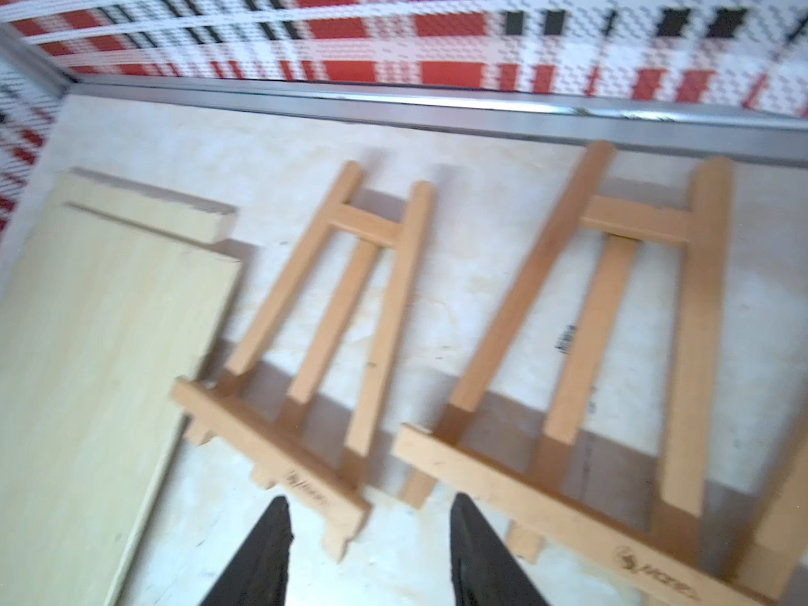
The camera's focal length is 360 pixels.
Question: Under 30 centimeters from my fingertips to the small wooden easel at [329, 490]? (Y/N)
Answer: Y

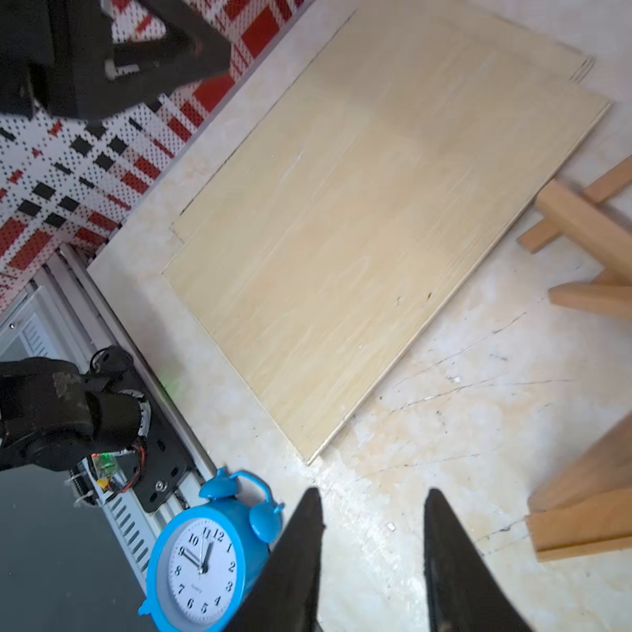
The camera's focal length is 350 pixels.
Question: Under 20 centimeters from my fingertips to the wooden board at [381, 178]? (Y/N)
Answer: N

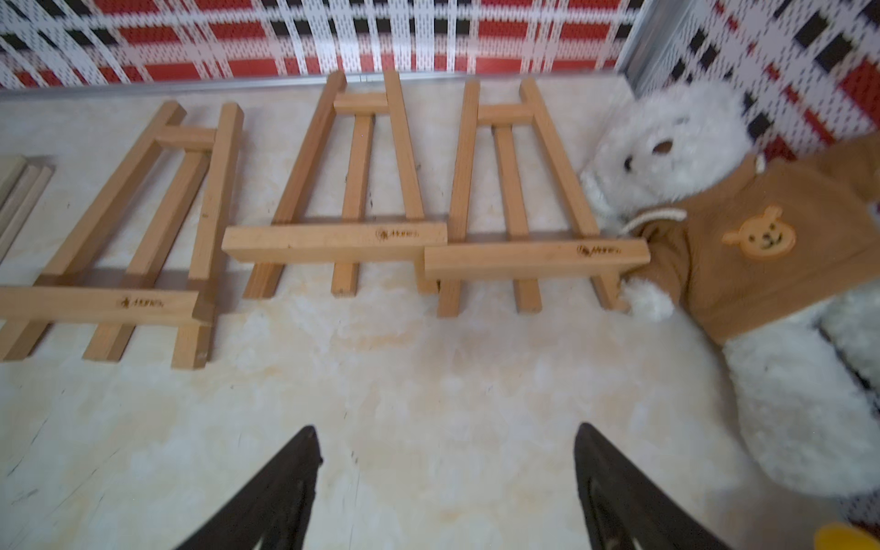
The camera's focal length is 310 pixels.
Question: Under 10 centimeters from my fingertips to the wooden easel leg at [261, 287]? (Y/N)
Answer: N

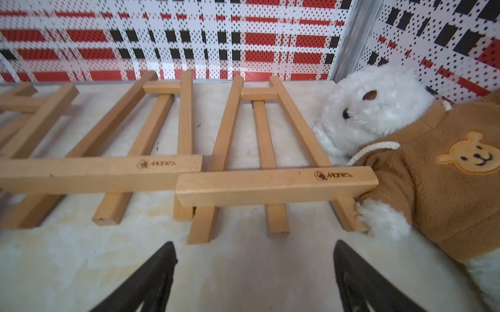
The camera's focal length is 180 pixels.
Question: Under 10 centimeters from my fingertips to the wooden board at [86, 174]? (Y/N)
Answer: N

